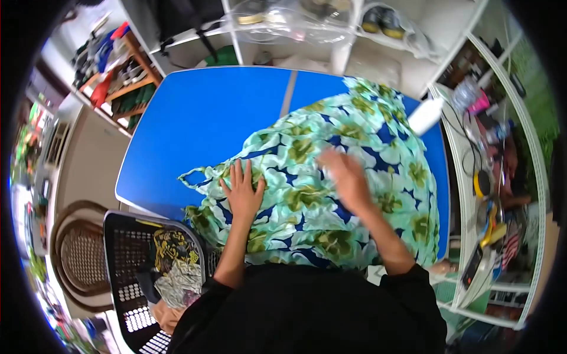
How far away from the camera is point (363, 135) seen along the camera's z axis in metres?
0.49

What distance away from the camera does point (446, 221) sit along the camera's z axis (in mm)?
417

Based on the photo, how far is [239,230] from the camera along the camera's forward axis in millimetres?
368

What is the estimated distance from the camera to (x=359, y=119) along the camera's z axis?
49.5cm

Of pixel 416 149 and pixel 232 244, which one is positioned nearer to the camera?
pixel 232 244

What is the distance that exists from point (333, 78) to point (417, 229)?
568 millimetres

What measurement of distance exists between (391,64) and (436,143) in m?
0.53

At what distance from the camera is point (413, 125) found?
0.48 metres

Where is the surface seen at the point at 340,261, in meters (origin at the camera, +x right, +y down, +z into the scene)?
(0.122, 0.192, 0.383)

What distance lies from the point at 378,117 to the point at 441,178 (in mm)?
310

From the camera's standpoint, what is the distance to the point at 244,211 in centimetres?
39.1

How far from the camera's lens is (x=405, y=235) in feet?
1.34

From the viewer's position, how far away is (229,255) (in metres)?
0.35

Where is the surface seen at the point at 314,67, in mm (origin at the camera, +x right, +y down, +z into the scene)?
(139, -604, 827)

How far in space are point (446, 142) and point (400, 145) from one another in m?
0.25

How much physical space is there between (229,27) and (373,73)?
2.320 feet

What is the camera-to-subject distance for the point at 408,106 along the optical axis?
51.6cm

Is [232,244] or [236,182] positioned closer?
[232,244]

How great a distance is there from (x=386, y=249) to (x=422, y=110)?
0.44 m

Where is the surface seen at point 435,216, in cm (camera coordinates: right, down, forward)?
(44.5, 11.0, 40.5)
